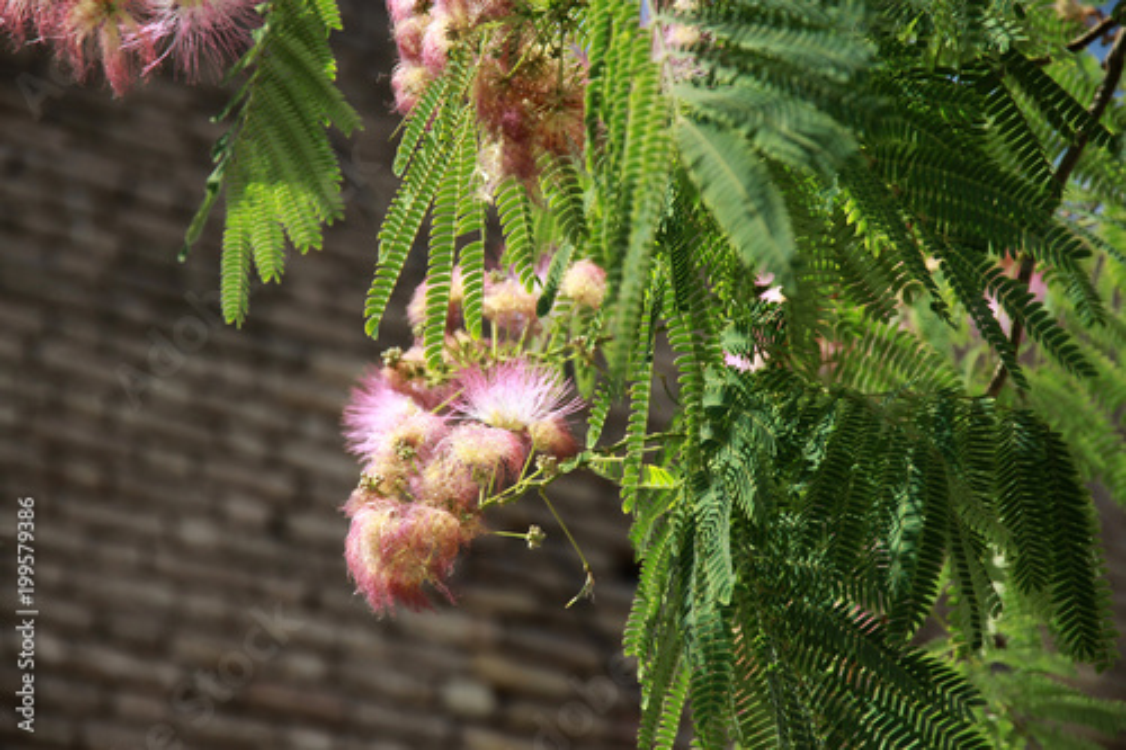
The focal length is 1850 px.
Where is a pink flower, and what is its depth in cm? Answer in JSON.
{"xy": [514, 395], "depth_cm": 66.4}
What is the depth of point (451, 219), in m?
0.62
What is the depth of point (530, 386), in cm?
66.4
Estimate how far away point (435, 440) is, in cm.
65.9
